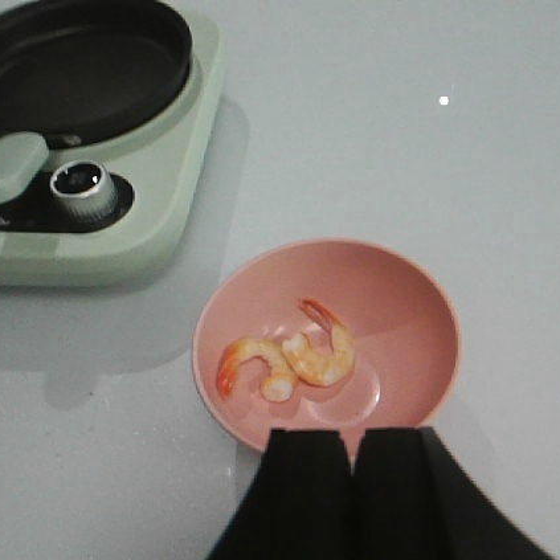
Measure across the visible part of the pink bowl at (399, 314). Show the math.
Real size ≈ 13.2 cm
Opposite edges: (194, 336), (458, 355)
Size in the image = √((458 - 194)² + (355 - 336)²) = 265 px
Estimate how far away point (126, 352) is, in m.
0.396
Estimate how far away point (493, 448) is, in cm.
35.2
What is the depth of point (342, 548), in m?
0.084
